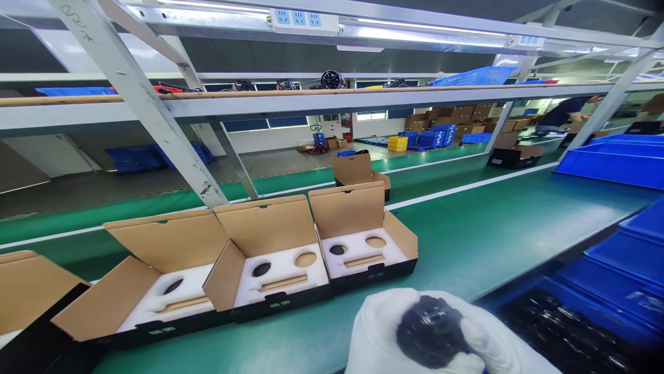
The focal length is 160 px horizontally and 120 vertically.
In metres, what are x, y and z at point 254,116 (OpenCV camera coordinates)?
(-0.332, -0.389, 0.665)

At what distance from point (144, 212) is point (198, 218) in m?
0.974

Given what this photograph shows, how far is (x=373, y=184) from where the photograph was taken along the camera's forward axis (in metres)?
0.441

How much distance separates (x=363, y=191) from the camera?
0.443 metres

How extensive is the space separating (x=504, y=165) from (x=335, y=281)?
1670mm

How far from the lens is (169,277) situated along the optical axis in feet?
1.390

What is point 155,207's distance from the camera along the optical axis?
3.232ft

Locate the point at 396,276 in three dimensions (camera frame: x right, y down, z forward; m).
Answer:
(0.154, 0.289, 0.400)

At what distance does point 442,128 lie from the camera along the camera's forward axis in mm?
4746

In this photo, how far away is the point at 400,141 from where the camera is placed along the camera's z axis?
4.950 m

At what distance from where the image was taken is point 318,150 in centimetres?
523.4

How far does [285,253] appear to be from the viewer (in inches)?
18.28

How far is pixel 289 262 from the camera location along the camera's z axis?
442 millimetres

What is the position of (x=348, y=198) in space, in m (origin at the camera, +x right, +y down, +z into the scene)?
(0.038, 0.037, 0.441)
